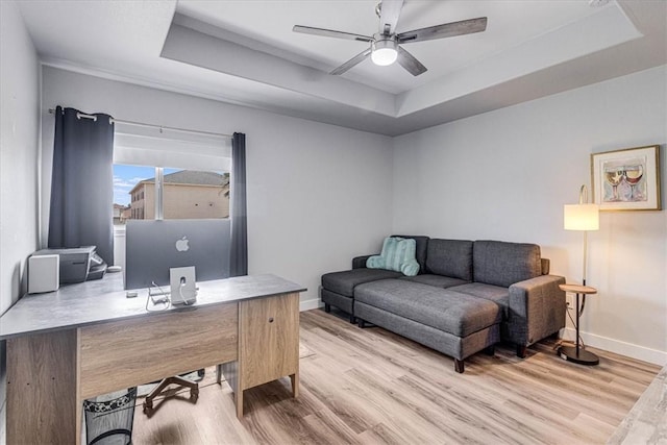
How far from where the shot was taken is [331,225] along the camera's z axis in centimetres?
443

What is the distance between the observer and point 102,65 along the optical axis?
2.67 metres

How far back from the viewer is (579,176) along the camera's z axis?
3133mm

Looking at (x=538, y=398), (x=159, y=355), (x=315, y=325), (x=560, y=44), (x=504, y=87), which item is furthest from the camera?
(x=315, y=325)

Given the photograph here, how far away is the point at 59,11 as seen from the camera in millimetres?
1994

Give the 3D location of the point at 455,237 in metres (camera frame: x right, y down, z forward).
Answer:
(1.62, 0.19, 4.21)

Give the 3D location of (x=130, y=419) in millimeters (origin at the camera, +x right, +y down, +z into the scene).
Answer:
(-1135, 1103, 1787)

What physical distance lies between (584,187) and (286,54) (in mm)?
3117

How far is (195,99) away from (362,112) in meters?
1.86

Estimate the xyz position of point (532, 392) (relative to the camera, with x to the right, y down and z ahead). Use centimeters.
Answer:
(141, 121, 227)

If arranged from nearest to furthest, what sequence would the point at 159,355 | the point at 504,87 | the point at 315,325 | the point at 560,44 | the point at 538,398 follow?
the point at 159,355, the point at 538,398, the point at 560,44, the point at 504,87, the point at 315,325

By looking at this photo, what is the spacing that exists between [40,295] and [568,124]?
4.56m

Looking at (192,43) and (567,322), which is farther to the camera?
(567,322)

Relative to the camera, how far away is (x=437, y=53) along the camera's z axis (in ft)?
9.82

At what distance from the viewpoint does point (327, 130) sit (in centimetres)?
438

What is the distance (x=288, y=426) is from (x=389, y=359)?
1.17 meters

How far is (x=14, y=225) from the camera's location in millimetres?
1847

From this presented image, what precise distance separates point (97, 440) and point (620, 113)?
14.9 feet

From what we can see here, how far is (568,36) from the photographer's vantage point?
2.53 m

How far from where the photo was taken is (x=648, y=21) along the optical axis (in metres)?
2.07

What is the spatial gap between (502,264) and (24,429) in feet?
12.5

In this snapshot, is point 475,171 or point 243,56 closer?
point 243,56

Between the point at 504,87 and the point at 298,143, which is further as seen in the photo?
the point at 298,143
